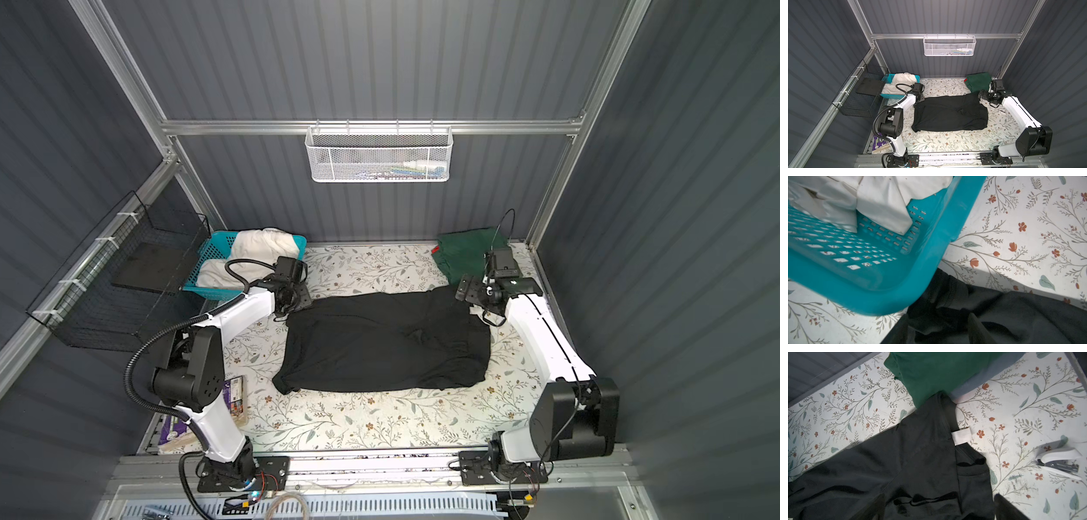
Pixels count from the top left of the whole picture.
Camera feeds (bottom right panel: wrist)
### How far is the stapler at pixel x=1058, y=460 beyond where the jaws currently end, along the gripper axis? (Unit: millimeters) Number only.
96

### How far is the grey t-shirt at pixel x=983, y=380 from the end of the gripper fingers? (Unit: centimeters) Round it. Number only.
23

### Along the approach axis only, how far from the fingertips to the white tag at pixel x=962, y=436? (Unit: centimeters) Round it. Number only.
17

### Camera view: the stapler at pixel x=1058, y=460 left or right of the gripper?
right

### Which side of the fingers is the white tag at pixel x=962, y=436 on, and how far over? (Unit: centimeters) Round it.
6 right

